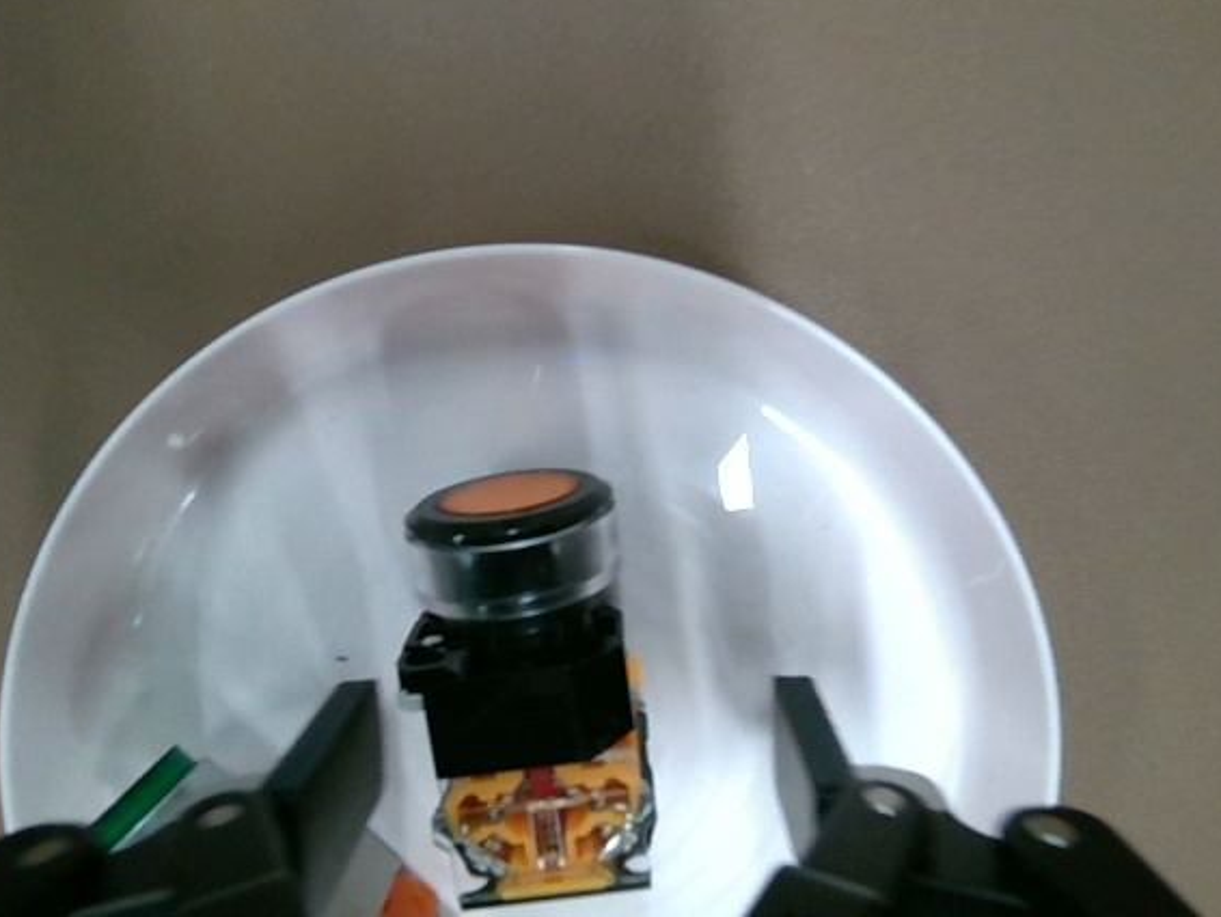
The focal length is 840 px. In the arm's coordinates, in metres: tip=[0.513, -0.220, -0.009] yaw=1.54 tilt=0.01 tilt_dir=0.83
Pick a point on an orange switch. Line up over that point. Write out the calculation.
Orange switch: at (518, 682)
Going straight down, the gripper lands at: (575, 706)
Offset right in the picture ~ -0.006 m
Offset up in the picture ~ 0.022 m
Picture right, in the arm's axes = (cos(yaw), sin(yaw)) = (cos(1.54), sin(1.54)) = (0.031, 1.000)
Picture up, in the arm's axes = (-sin(yaw), cos(yaw)) = (-1.000, 0.031)
Move = offset right * picture right + offset up * picture up = -0.006 * (0.031, 1.000) + 0.022 * (-1.000, 0.031) = (-0.022, -0.005) m
Target = tip + move = (0.513, -0.220) + (-0.022, -0.005) = (0.491, -0.225) m
Length of the move = sqrt((-0.022)**2 + (-0.005)**2) = 0.023 m
Lined up before moving (within 0.02 m)? 0.023 >= 0.02, so no
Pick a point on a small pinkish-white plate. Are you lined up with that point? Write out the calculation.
Small pinkish-white plate: at (863, 508)
Going straight down, the gripper lands at: (575, 706)
Offset right in the picture ~ 0.054 m
Offset up in the picture ~ 0.042 m
Picture right, in the arm's axes = (cos(yaw), sin(yaw)) = (cos(1.54), sin(1.54)) = (0.031, 1.000)
Picture up, in the arm's axes = (-sin(yaw), cos(yaw)) = (-1.000, 0.031)
Move = offset right * picture right + offset up * picture up = 0.054 * (0.031, 1.000) + 0.042 * (-1.000, 0.031) = (-0.040, 0.055) m
Target = tip + move = (0.513, -0.220) + (-0.040, 0.055) = (0.473, -0.165) m
Length of the move = sqrt((-0.040)**2 + 0.055**2) = 0.068 m
Lined up (within 0.02 m)? 0.068 >= 0.02, so no
